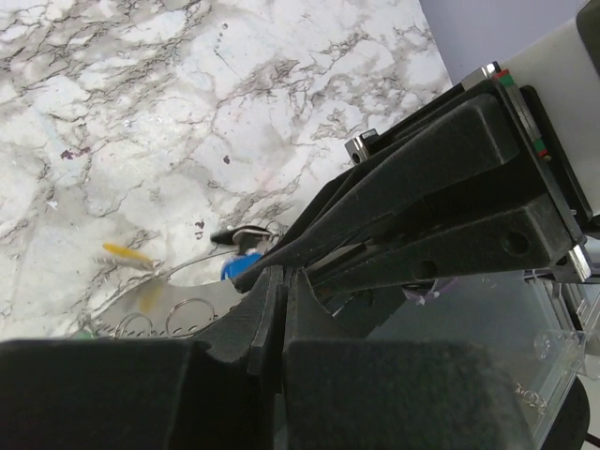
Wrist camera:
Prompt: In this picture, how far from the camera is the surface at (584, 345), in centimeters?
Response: 79 cm, roughly.

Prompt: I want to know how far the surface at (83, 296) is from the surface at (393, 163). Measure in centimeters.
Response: Close to 32 cm.

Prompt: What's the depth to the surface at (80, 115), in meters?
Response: About 0.34 m.

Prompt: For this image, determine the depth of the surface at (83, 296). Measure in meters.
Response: I'd say 0.33 m.

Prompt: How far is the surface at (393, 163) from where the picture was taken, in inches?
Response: It's 5 in away.

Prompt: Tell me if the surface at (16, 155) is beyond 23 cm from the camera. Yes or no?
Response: Yes.

